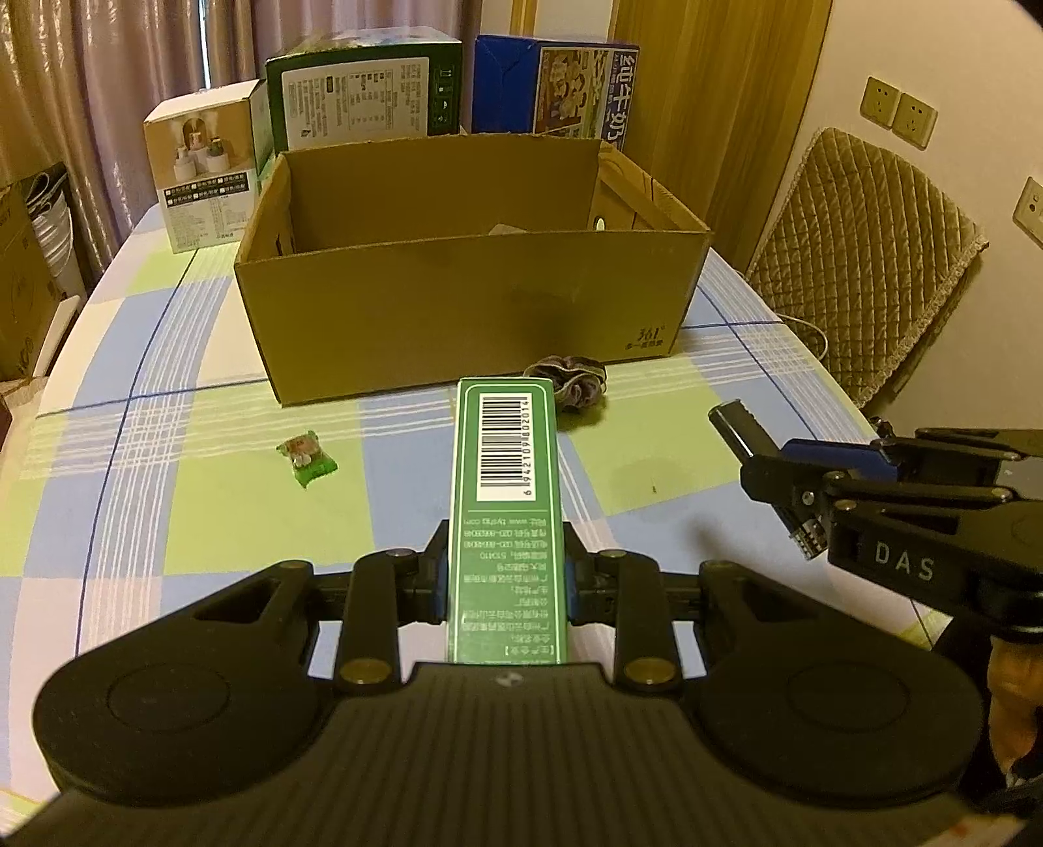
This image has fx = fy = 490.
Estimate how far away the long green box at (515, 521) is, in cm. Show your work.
True size ≈ 2.9 cm
Edges: (450, 521), (560, 521)
Apparent size = 560 − 450 = 110 px
Depth = focal length × true size ÷ apparent size = 490 × 2.9 ÷ 110 = 12.9 cm
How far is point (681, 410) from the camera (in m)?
0.383
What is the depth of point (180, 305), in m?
0.421
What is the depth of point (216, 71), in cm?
93.4
